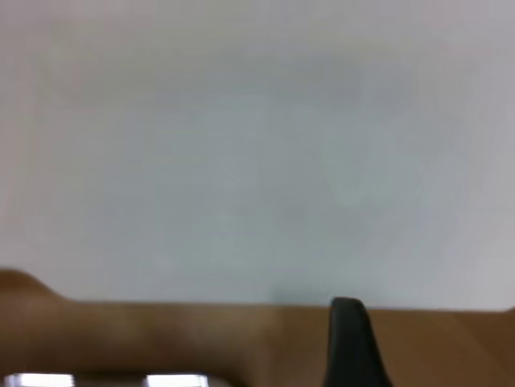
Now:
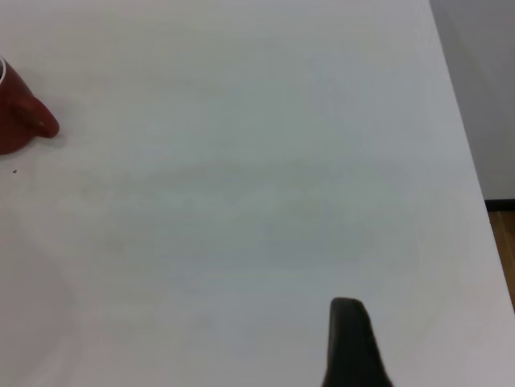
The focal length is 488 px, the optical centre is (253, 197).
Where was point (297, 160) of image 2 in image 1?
[324, 27]
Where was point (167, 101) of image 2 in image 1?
out of view
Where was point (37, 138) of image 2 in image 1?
out of view
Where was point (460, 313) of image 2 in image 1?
[485, 220]
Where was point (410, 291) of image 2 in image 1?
[435, 194]
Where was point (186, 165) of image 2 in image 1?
[189, 27]
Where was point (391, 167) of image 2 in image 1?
[435, 43]
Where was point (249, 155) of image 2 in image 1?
[265, 17]
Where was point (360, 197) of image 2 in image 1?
[394, 81]
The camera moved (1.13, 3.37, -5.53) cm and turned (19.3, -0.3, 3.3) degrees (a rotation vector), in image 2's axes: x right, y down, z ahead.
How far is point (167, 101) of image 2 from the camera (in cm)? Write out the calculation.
In image 1: out of view, so can't triangulate
Estimated depth ≈ 47.6 cm
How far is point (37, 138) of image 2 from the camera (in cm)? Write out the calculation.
In image 1: out of view, so can't triangulate
Estimated depth ≈ 44.6 cm
